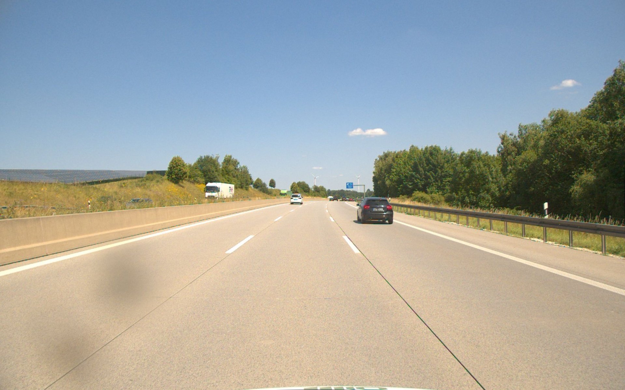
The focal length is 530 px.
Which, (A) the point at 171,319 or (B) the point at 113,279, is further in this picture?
(B) the point at 113,279

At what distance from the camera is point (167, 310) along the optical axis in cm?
692

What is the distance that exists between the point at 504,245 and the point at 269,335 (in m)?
12.9

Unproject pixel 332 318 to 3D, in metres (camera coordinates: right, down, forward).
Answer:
(0.18, 1.51, 6.58)

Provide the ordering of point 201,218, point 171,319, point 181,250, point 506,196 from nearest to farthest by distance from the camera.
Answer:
point 171,319 < point 181,250 < point 201,218 < point 506,196

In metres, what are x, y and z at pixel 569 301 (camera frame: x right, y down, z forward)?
(3.76, 1.56, 7.86)

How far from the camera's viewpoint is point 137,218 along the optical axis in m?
19.7

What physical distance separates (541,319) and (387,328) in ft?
6.65

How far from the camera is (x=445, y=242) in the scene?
17.4 m

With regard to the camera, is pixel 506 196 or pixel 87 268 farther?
pixel 506 196

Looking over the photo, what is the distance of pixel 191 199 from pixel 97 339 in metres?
26.5

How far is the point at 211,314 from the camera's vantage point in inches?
266

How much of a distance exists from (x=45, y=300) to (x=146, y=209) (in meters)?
13.8

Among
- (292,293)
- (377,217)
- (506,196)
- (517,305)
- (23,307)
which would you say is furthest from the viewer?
(506,196)

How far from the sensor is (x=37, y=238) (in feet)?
41.1

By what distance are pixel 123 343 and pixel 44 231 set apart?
349 inches

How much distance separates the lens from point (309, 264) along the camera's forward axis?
459 inches

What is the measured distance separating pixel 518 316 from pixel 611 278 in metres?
4.43

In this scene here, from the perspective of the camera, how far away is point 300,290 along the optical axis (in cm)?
845

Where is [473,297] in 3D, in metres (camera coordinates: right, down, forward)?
(2.37, 1.54, 8.00)

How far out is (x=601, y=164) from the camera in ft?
131

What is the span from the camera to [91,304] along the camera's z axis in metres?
7.27

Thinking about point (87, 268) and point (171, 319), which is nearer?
point (171, 319)
